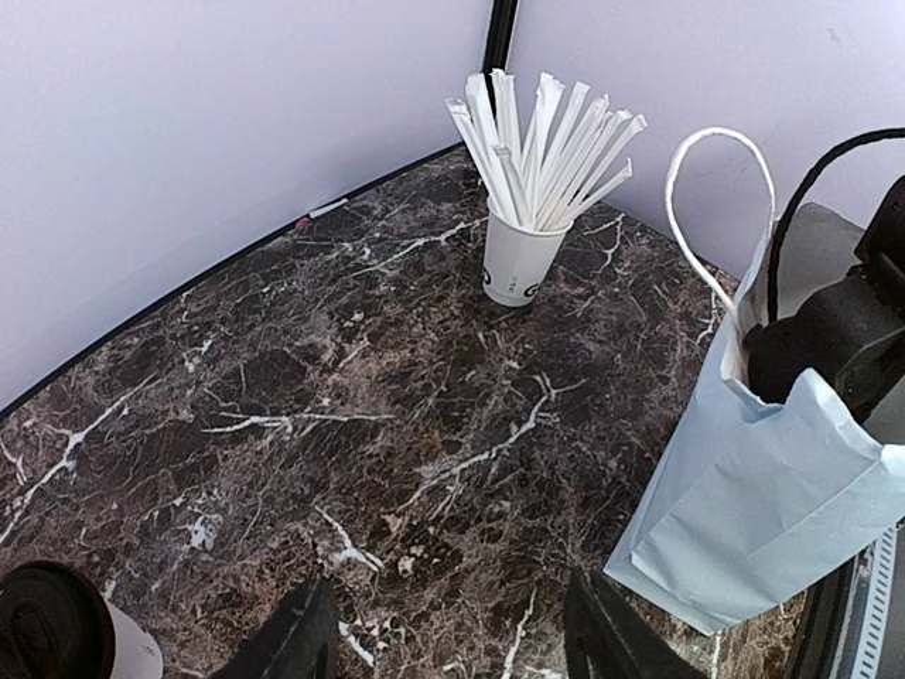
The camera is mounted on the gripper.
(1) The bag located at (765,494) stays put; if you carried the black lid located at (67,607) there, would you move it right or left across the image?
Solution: right
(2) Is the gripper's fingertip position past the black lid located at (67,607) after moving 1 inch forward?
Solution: no
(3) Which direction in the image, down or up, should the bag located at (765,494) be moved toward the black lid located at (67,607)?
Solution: down
